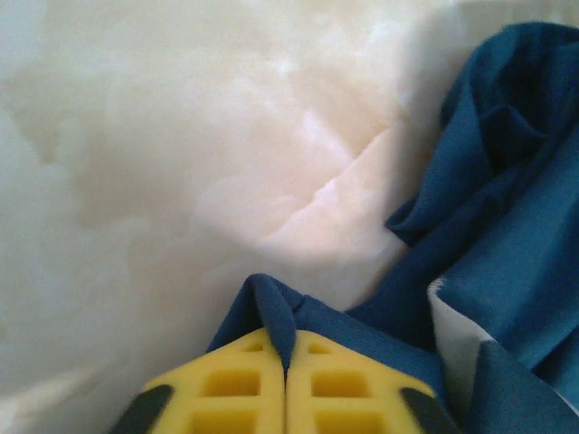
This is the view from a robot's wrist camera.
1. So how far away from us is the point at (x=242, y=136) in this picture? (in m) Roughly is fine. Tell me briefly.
The depth of the point at (x=242, y=136) is 0.11 m.
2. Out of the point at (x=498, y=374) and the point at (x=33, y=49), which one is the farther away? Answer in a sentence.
Of the point at (x=498, y=374) and the point at (x=33, y=49), the one farther from the camera is the point at (x=498, y=374).
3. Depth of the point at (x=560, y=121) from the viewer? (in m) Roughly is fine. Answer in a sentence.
From the lens, the point at (x=560, y=121) is about 0.13 m away.
